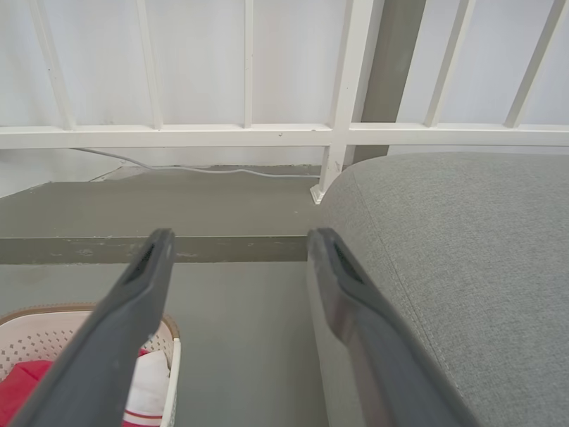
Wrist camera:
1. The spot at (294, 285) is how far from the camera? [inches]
Approximately 28.1 in.
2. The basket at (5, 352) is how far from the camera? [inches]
Approximately 17.0 in.
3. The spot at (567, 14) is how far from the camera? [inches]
Approximately 29.7 in.
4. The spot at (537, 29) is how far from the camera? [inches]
Approximately 32.0 in.
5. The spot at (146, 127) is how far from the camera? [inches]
Approximately 27.8 in.
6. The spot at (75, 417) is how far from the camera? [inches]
Approximately 2.2 in.
